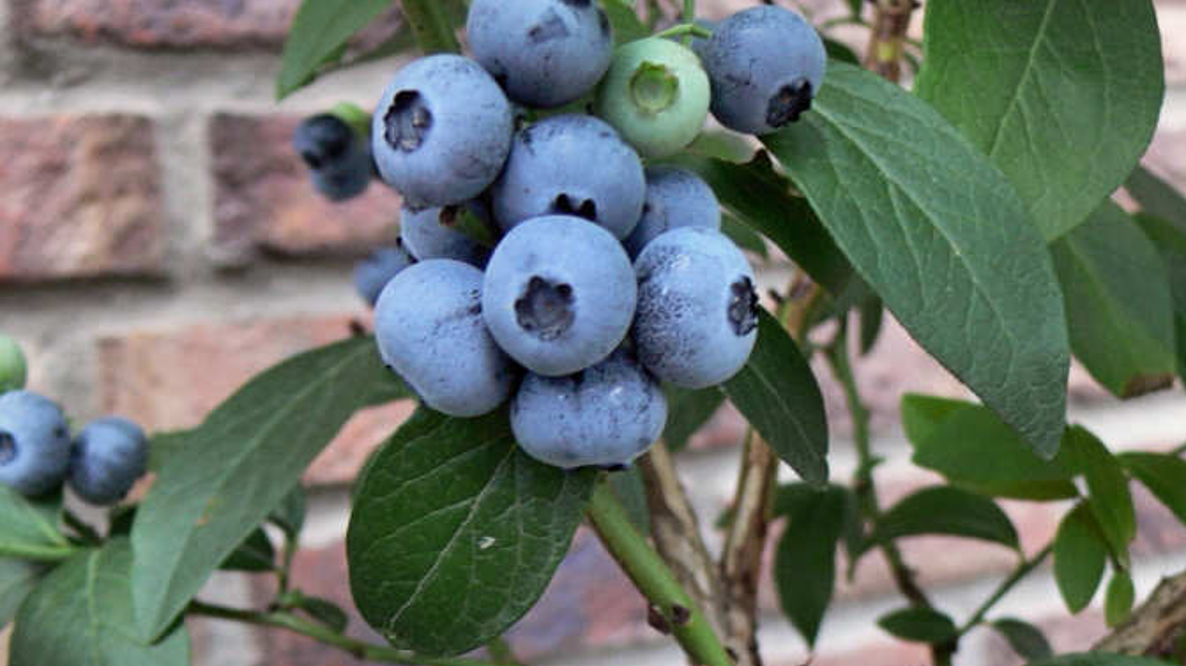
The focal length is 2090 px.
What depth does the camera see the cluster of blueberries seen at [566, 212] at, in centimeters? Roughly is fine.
20 cm
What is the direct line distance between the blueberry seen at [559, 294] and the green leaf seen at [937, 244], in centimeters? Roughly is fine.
5 cm
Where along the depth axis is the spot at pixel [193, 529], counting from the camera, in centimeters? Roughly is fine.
28 cm
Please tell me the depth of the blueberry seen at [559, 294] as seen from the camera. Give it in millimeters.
189 mm
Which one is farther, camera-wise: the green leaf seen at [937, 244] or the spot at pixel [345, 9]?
the spot at pixel [345, 9]
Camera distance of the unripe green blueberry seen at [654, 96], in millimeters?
208 mm
